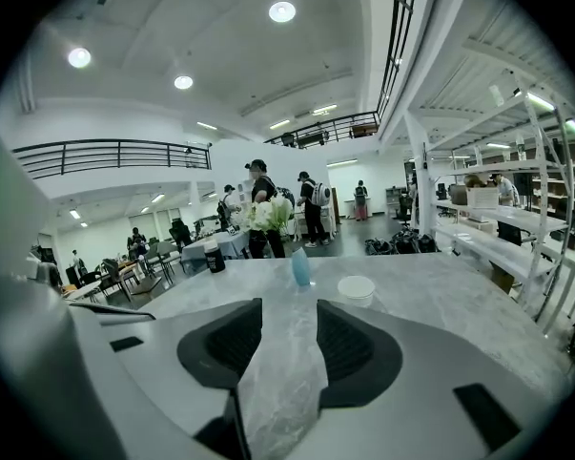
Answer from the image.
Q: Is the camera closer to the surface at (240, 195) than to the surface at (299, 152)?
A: No.
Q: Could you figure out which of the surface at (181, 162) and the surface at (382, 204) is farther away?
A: The surface at (382, 204).
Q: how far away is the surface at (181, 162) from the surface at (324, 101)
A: 5.83 m.
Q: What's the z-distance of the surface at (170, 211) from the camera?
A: 4.48 m.
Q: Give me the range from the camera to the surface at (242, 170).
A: 3.97 m.
